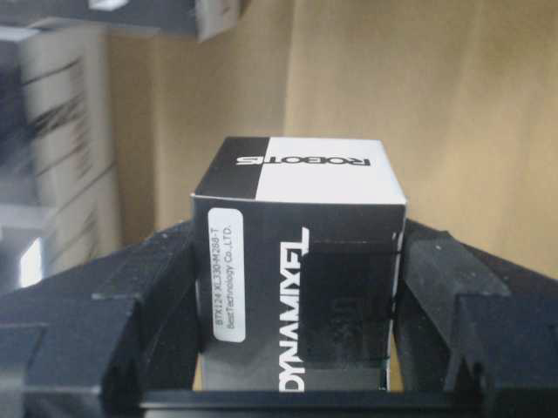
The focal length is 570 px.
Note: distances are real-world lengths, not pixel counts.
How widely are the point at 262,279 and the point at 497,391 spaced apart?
0.068 meters

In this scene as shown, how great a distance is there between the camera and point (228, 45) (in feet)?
0.704

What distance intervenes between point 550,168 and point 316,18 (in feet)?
0.349

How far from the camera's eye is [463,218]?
23.2 centimetres

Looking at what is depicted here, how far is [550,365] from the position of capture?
7.6 centimetres

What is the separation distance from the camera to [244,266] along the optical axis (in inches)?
5.28

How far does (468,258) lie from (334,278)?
34mm

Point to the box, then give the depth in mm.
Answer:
(301, 262), 132 mm

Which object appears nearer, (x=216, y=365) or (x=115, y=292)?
(x=115, y=292)

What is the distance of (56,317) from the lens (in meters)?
0.085

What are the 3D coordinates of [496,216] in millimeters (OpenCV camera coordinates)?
(90, 0, 230)

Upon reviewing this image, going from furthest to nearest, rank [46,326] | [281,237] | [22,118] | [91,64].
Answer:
[91,64], [22,118], [281,237], [46,326]

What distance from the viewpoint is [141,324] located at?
0.098m

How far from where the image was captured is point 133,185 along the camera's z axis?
24.4 cm

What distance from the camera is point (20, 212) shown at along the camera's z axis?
7.68 inches

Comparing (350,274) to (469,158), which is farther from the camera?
(469,158)

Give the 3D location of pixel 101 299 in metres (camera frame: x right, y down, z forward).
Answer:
(-0.028, 0.013, 0.092)

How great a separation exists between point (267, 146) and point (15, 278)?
0.368ft
